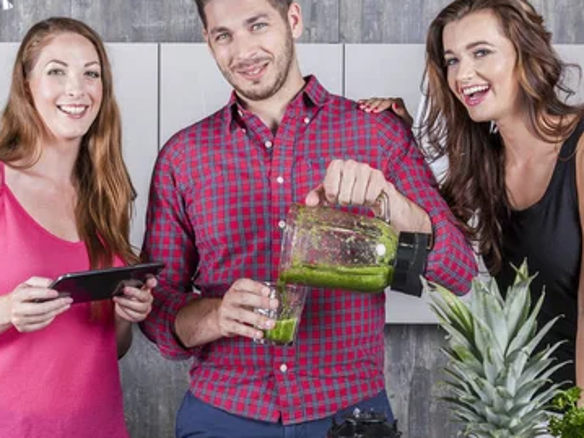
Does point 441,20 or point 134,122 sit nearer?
point 441,20

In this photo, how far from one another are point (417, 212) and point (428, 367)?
5.97ft

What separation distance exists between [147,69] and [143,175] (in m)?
0.38

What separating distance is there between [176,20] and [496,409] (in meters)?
2.66

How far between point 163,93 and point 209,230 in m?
1.48

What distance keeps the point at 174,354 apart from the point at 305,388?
309 mm

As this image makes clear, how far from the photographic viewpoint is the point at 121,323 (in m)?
2.14

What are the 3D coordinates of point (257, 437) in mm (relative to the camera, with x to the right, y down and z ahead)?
(-69, 443, 1974)

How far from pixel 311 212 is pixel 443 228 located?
1.45 feet

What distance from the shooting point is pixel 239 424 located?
1979 mm

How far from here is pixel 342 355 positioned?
6.65 ft

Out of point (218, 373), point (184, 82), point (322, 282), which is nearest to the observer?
point (322, 282)

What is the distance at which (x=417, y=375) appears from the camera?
11.9 feet

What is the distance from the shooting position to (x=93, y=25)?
361 centimetres

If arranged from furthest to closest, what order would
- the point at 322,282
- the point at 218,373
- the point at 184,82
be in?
the point at 184,82 → the point at 218,373 → the point at 322,282

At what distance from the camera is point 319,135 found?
6.91 ft

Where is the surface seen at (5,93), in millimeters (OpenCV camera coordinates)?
(-1020, -446, 3454)

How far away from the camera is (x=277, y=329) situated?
5.61 feet

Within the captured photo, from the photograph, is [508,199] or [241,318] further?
[508,199]

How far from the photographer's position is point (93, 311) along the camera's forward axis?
205 cm

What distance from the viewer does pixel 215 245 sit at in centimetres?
207

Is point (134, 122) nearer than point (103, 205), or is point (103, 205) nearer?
point (103, 205)

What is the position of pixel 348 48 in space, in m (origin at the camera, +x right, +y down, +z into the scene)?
(0.20, -0.60, 3.45)
